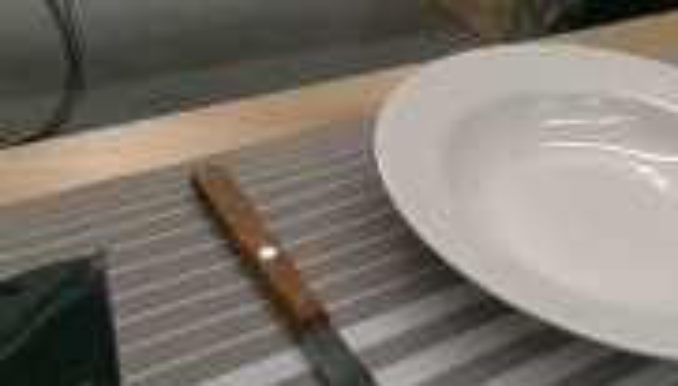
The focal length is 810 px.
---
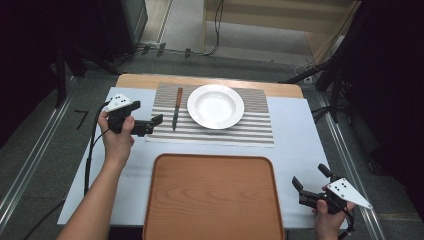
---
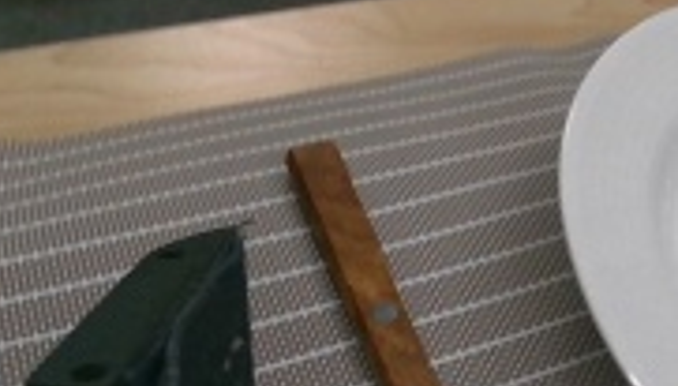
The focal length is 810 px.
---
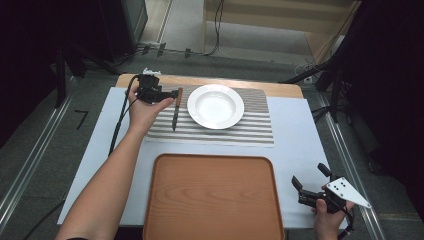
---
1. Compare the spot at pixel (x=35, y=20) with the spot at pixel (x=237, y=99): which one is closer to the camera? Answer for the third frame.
The spot at pixel (x=237, y=99) is in front.
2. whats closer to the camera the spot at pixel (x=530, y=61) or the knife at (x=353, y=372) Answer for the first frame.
Closer: the knife at (x=353, y=372)
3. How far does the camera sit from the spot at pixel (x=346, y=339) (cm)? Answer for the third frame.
21.4 centimetres.
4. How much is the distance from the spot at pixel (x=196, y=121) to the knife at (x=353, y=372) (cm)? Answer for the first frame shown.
Roughly 20.9 centimetres.
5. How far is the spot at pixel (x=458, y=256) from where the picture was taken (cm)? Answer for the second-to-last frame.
Approximately 23.4 centimetres.
